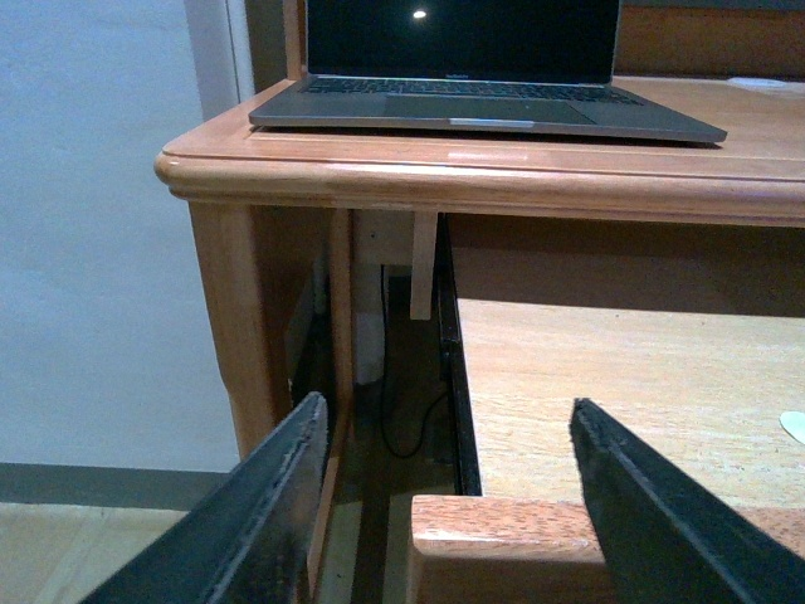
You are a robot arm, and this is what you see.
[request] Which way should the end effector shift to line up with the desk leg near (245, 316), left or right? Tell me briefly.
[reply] Left, I think.
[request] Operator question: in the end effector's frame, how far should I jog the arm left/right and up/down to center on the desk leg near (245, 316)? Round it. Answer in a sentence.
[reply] Move the gripper 11 cm to the left and 10 cm down.
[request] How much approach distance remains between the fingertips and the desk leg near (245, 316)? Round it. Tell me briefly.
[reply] Estimated 21 cm.
